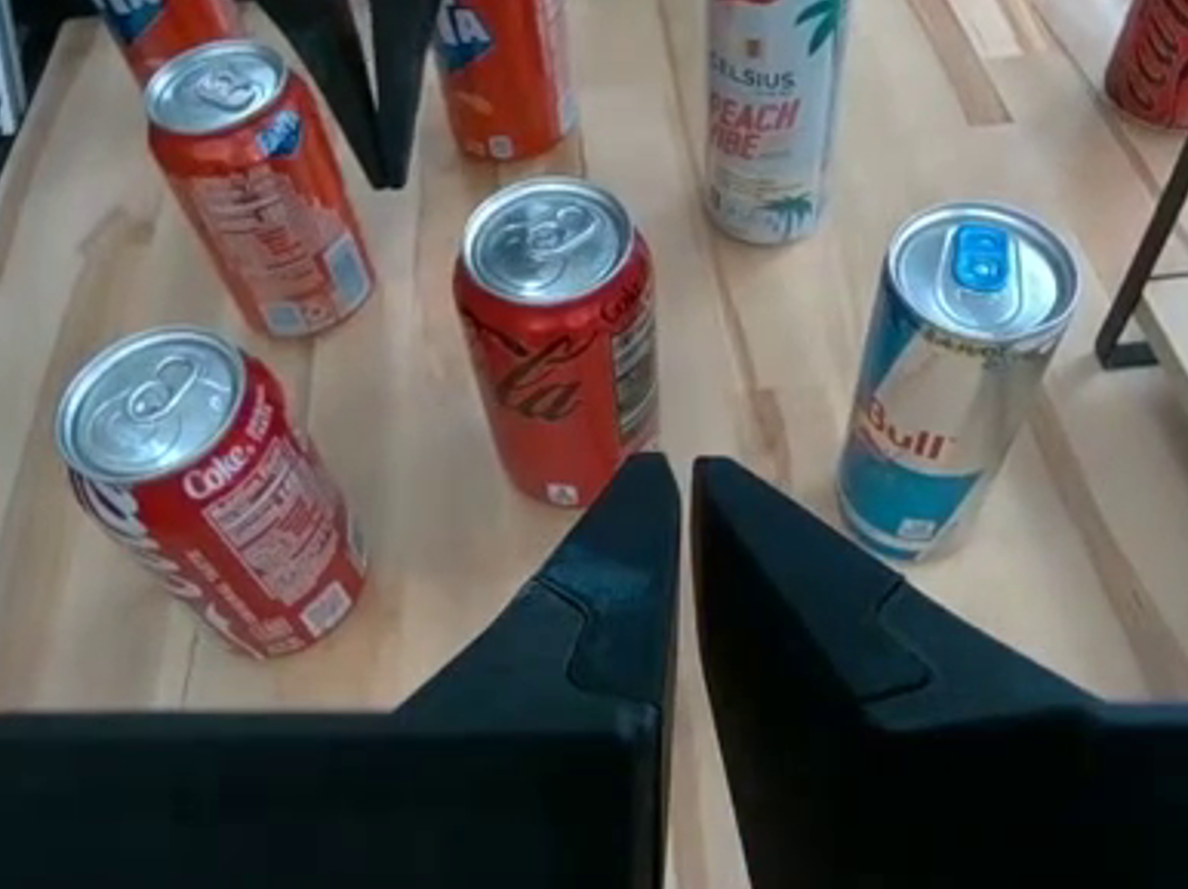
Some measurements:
Suppose two copies of the blue-tabbed can @ (977, 281) slid sideways at the same speed in opposite directions. Which way, right or left, is the one that exits the photo last going?
A: left
B: right
Answer:
A
If the blue-tabbed can @ (977, 281) tows the red Coca-Cola can @ (204, 484) behind it, which way is the pair heading in the image, left or right?
A: left
B: right
Answer:
B
